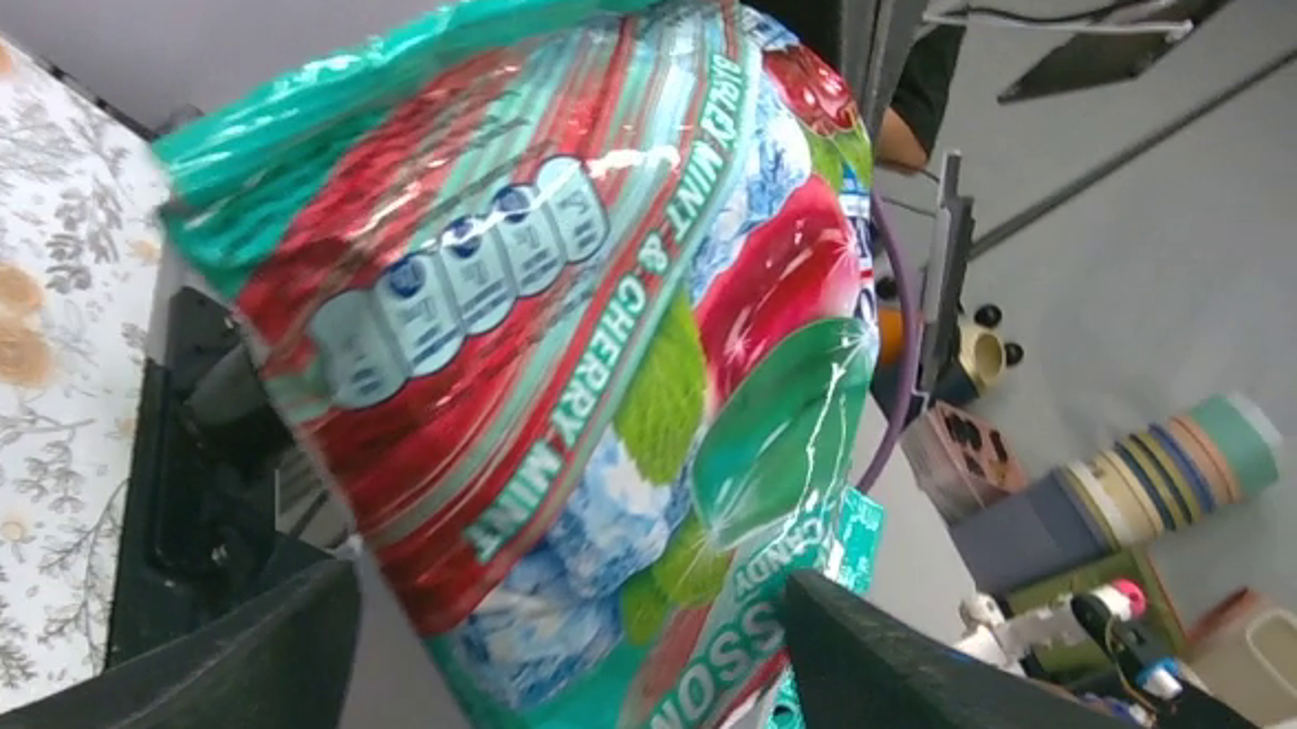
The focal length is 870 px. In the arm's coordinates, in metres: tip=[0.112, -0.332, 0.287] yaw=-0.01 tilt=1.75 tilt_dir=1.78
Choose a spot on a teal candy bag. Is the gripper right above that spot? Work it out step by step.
Teal candy bag: pixel (536, 247)
Where the gripper would land: (567, 581)
Offset right in the image ≈ -0.048 m
Offset up in the image ≈ -0.003 m
Image right, in the arm's axes = (cos(yaw), sin(yaw)) = (cos(-0.01), sin(-0.01)) = (1.000, -0.010)
Image up, in the arm's axes = (-sin(yaw), cos(yaw)) = (0.010, 1.000)
Move = offset right * image right + offset up * image up = -0.048 * (1.000, -0.010) + (-0.003) * (0.010, 1.000) = (-0.048, -0.003) m
New position = tip + move = (0.112, -0.332) + (-0.048, -0.003) = (0.064, -0.335) m
Length of the move = sqrt((-0.048)^2 + (-0.003)^2) = 0.048 m
Lined up (within 0.02 m)? 0.048 >= 0.02, so no
